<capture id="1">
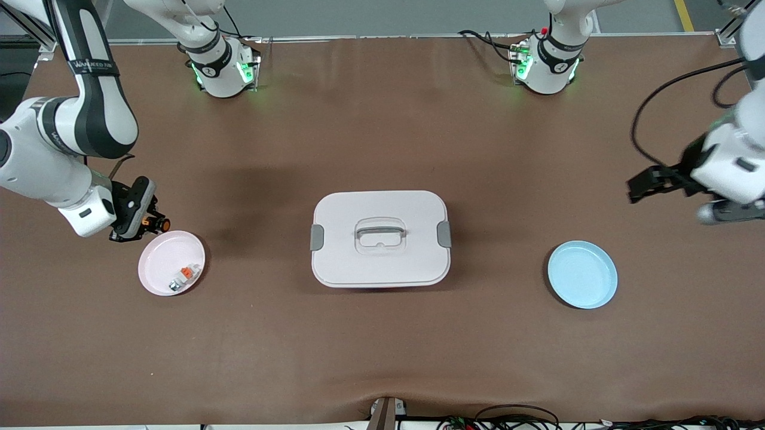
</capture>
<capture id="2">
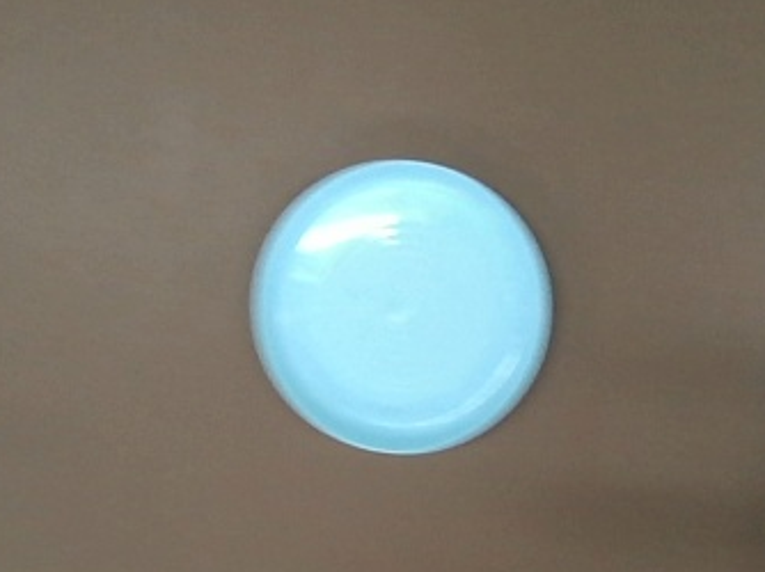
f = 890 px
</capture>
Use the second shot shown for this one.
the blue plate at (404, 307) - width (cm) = 19.4
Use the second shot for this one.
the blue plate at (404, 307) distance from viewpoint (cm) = 57.7
